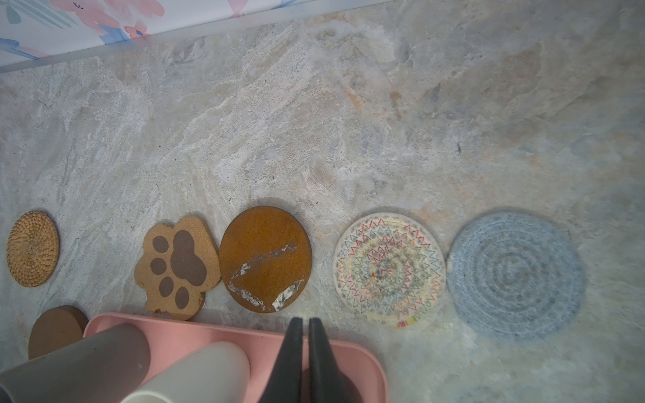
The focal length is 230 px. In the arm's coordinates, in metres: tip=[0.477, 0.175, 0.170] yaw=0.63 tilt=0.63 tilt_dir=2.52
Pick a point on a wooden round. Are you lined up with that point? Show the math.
Wooden round: pixel (265, 248)
Where the gripper would land if it went straight down: (341, 272)
Gap right in the image ≈ -0.084 m
Gap up in the image ≈ 0.022 m
Image right, in the arm's axes = (cos(yaw), sin(yaw)) = (cos(0.63), sin(0.63)) = (0.808, 0.589)
Image up, in the arm's axes = (-sin(yaw), cos(yaw)) = (-0.589, 0.808)
Move = gap right × image right + gap up × image up = -0.084 × (0.808, 0.589) + 0.022 × (-0.589, 0.808) = (-0.081, -0.032) m
New position = tip + move = (0.477, 0.175) + (-0.081, -0.032) = (0.396, 0.143) m
Distance to move = √((-0.081)² + (-0.032)²) = 0.087 m
Lined up (within 0.02 m)? 0.087 ≥ 0.02, so no
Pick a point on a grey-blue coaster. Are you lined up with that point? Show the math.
Grey-blue coaster: pixel (516, 273)
Where the gripper would land if it went straight down: (341, 272)
Gap right in the image ≈ 0.161 m
Gap up in the image ≈ 0.007 m
Image right, in the arm's axes = (cos(yaw), sin(yaw)) = (cos(0.63), sin(0.63)) = (0.808, 0.589)
Image up, in the arm's axes = (-sin(yaw), cos(yaw)) = (-0.589, 0.808)
Move = gap right × image right + gap up × image up = 0.161 × (0.808, 0.589) + 0.007 × (-0.589, 0.808) = (0.126, 0.100) m
New position = tip + move = (0.477, 0.175) + (0.126, 0.100) = (0.603, 0.275) m
Distance to move = √(0.126² + 0.100²) = 0.161 m
Lined up (within 0.02 m)? 0.161 ≥ 0.02, so no
